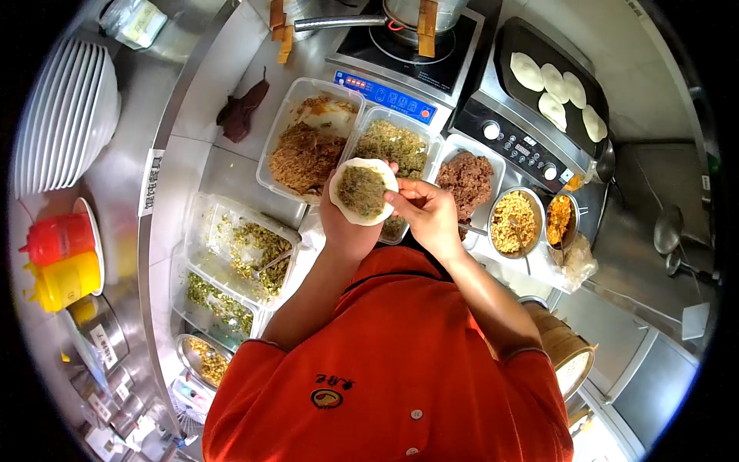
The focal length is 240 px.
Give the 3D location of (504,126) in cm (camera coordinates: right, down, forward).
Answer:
(33.9, -24.4, 48.1)

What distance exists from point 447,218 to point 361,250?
0.434ft

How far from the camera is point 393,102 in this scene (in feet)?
1.786

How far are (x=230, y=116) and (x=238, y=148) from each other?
0.111 meters

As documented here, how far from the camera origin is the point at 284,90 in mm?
639

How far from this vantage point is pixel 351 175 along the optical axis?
0.349m

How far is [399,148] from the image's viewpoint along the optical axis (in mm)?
610

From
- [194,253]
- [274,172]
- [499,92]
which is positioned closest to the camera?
[499,92]

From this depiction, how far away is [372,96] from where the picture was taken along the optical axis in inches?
21.40

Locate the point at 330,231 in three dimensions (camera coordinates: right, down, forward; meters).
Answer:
(-0.054, 0.010, 0.343)

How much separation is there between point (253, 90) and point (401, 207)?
2.005ft

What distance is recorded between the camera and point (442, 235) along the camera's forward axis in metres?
0.327

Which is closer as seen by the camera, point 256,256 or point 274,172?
point 274,172

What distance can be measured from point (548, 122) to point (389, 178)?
1.446 feet

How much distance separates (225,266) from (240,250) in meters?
0.091

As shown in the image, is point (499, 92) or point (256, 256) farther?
point (256, 256)

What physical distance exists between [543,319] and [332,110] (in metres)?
1.116

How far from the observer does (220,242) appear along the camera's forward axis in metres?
0.670

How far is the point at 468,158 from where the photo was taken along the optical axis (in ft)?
1.830

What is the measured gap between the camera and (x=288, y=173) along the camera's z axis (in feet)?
1.870

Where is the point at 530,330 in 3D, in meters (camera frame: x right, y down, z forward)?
(0.266, 0.175, 0.293)

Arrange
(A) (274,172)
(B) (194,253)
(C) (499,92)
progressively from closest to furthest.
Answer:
(C) (499,92) → (A) (274,172) → (B) (194,253)
